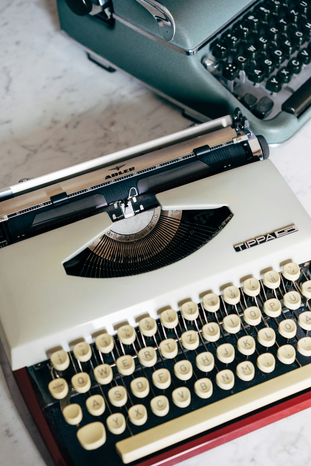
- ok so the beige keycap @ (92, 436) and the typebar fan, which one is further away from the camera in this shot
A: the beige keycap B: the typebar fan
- B: the typebar fan
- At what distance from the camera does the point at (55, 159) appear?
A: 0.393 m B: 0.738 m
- B: 0.738 m
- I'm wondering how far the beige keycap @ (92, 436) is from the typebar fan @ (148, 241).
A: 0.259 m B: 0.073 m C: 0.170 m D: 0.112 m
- C: 0.170 m
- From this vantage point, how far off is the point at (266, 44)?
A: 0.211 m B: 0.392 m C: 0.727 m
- C: 0.727 m
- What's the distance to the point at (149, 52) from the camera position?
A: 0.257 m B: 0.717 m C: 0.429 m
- B: 0.717 m
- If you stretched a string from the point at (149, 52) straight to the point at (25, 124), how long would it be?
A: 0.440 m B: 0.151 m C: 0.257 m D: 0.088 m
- B: 0.151 m
